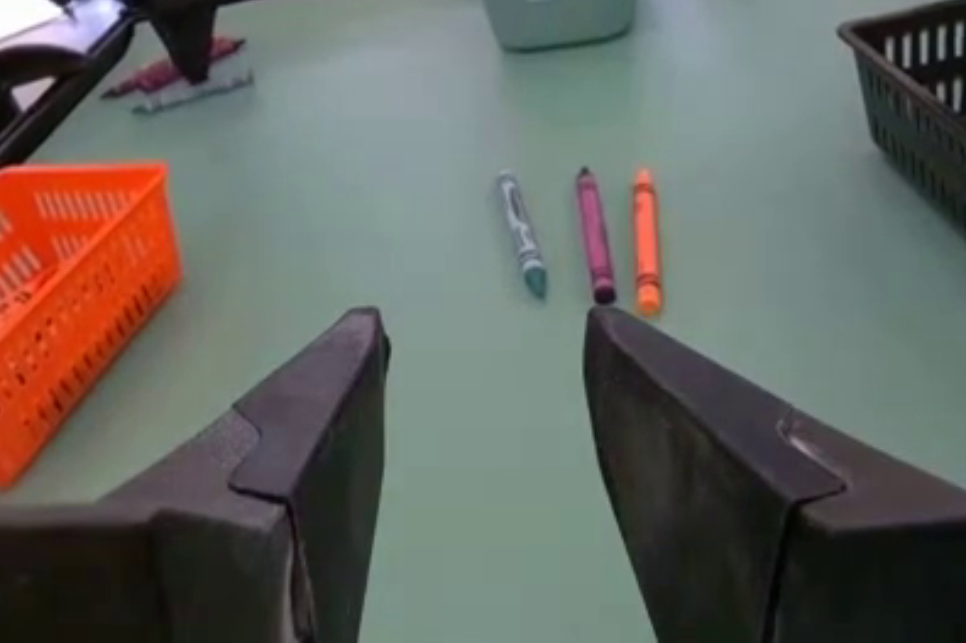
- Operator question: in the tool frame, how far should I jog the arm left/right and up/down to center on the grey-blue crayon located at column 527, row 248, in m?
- 0.036m right, then 0.069m down
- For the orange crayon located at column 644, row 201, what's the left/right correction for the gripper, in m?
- 0.088m right
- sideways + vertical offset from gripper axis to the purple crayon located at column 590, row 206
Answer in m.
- 0.066m right, then 0.059m down
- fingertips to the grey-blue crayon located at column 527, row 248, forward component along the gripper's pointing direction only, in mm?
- 203mm
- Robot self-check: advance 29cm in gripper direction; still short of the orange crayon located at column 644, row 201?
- No
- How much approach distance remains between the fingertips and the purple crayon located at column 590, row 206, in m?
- 0.225m
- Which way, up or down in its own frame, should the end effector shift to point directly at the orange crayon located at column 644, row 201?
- Down
